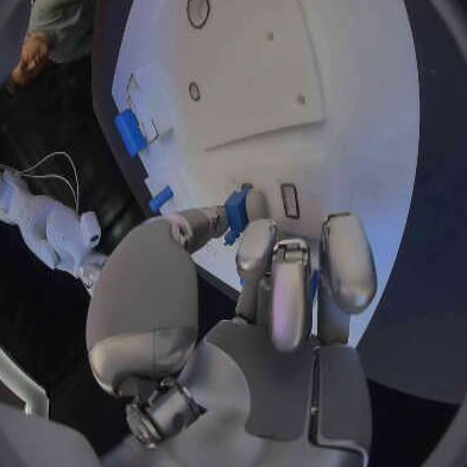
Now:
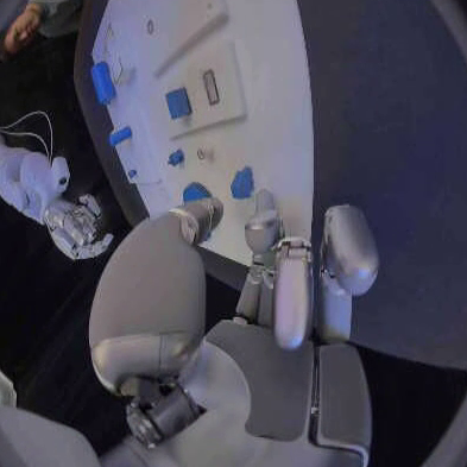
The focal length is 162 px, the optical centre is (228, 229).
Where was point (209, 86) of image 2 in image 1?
[289, 198]
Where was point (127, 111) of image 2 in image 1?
[166, 170]
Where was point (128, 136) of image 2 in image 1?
[170, 196]
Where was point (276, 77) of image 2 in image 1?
[370, 214]
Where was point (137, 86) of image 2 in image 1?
[177, 149]
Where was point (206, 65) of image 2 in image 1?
[286, 174]
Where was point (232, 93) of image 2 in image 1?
[318, 217]
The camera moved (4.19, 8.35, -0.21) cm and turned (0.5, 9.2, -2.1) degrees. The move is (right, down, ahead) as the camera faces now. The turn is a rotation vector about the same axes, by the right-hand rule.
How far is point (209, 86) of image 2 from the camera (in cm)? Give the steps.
In image 1: (289, 198)
Lens distortion: too large to triangulate
Estimated depth ~ 11.8 cm
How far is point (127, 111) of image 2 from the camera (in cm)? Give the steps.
In image 1: (166, 170)
Lens distortion: too large to triangulate
Estimated depth ~ 21.3 cm
